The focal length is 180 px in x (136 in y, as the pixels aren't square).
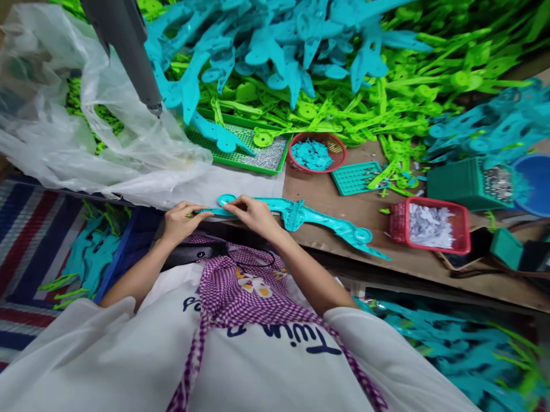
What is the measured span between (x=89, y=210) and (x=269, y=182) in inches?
40.46

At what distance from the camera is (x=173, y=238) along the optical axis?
323 mm

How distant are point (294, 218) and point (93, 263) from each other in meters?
1.002

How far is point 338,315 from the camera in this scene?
0.315 meters

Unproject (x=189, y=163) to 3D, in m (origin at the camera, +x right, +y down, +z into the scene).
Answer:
(-0.178, -0.120, 0.352)

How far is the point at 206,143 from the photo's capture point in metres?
0.408

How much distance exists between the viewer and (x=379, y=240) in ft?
1.719

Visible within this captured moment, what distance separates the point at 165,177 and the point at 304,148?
34.7cm

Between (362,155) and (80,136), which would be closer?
(80,136)

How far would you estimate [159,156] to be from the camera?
0.914 ft

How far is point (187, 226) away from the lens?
334mm

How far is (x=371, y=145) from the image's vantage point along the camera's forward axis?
1.878 ft

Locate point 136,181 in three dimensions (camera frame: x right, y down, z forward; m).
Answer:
(-0.224, -0.054, 0.250)

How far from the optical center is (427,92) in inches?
21.51

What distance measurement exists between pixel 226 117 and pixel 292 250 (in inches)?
16.18

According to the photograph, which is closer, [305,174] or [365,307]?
[305,174]

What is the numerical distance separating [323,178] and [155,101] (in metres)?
0.413

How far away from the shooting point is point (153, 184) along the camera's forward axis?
0.265 m

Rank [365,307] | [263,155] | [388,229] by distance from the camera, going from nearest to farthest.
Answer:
[263,155] → [388,229] → [365,307]

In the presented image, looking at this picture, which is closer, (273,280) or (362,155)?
(273,280)

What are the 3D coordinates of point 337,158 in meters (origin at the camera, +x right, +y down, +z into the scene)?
(0.143, -0.155, 0.512)

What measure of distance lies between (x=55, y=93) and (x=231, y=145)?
0.336 metres

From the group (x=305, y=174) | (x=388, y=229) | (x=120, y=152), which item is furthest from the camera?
(x=388, y=229)
